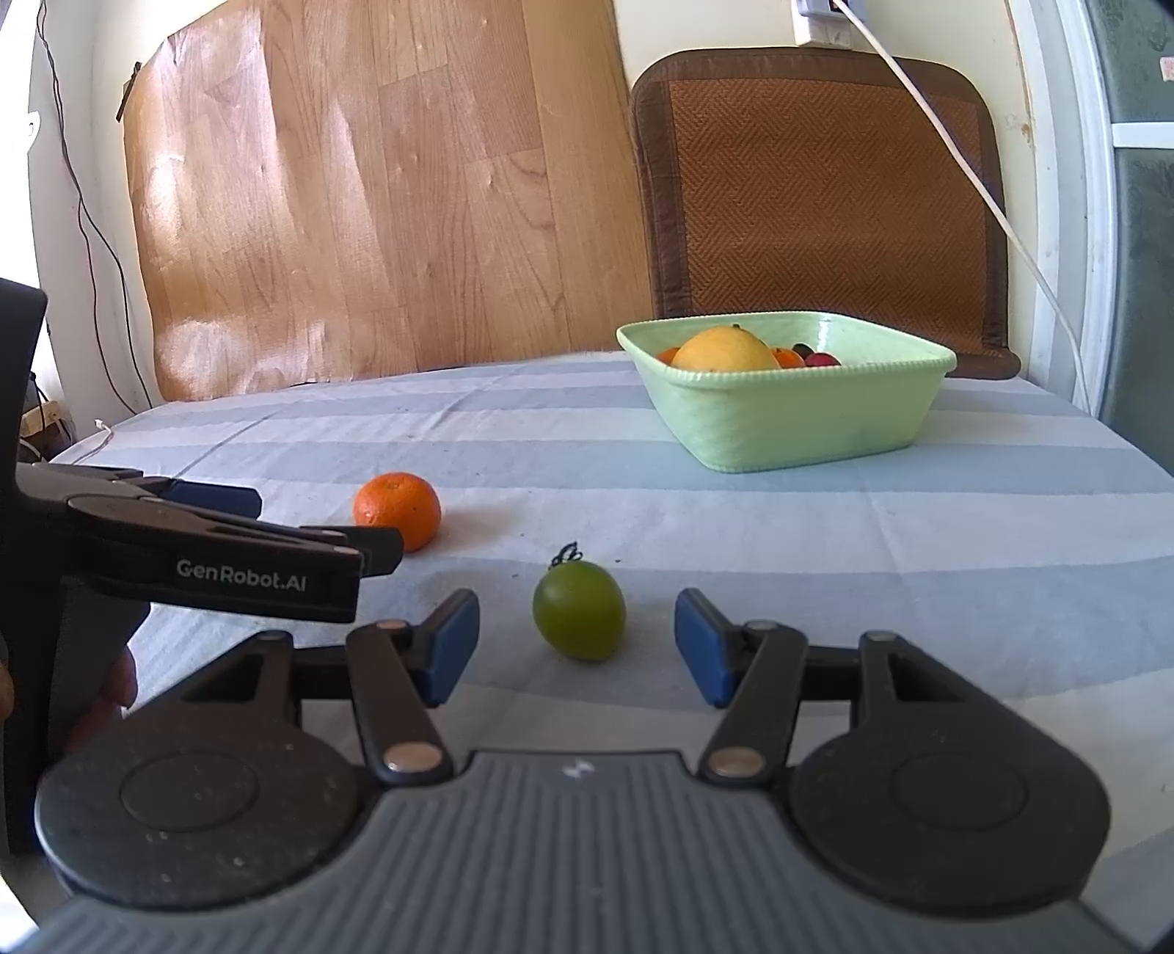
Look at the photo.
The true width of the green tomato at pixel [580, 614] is 0.030 meters.
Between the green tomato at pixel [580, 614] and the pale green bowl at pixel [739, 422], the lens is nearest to the green tomato.
